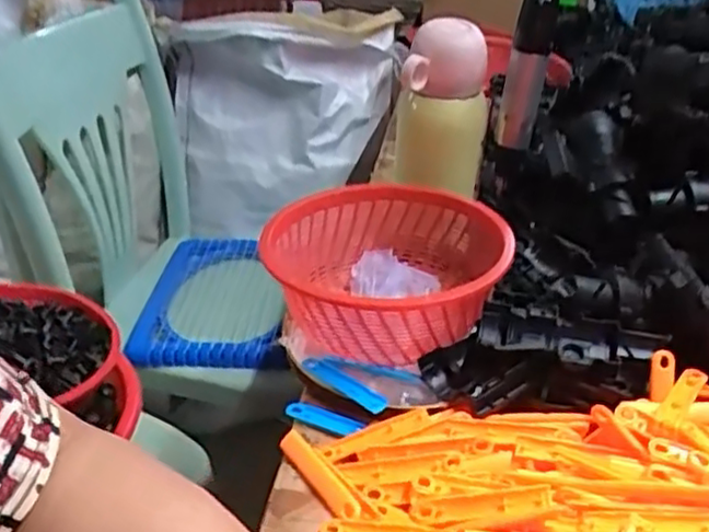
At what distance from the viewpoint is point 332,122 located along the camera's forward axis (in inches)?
46.95

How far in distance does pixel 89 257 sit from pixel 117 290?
6.8cm

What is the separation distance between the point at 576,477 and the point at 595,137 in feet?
1.024

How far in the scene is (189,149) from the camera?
1.235m

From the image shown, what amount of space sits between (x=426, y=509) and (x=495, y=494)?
4.0 centimetres

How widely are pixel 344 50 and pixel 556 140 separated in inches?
24.17

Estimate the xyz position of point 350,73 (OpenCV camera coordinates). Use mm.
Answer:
(-6, -313, 1189)

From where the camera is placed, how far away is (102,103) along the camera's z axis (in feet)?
3.593

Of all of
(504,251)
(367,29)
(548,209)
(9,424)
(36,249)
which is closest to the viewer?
(9,424)

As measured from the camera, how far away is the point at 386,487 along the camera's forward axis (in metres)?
0.433

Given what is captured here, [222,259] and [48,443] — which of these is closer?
[48,443]

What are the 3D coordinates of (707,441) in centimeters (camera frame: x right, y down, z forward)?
(20.5, 10.2, 41.6)

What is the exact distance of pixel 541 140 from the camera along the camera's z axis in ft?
2.112

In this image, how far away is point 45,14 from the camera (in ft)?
3.209

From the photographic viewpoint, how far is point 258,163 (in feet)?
4.004

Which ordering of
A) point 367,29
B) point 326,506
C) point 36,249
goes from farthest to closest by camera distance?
point 367,29 > point 36,249 > point 326,506

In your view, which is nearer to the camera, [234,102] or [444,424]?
[444,424]

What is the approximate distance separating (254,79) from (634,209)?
0.772 meters

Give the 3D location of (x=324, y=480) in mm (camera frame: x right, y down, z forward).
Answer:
(-18, 129, 439)

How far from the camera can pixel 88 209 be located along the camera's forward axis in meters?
1.061

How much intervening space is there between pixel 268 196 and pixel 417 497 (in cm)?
88.6

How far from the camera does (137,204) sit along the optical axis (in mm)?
1161

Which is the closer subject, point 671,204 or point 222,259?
point 671,204
